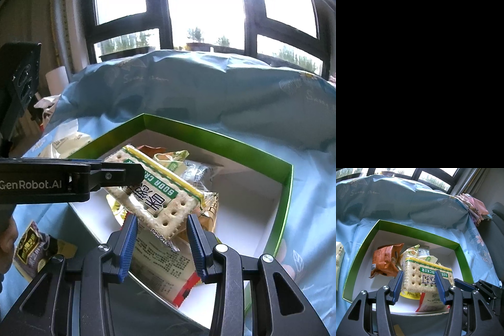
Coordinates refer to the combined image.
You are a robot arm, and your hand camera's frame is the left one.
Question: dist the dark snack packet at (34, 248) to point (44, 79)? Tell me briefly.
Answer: Looks like 152.9 centimeters.

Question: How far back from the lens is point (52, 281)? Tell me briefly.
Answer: Roughly 4.2 centimeters from the viewpoint.

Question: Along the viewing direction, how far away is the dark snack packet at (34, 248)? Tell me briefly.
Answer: 14.3 centimeters.

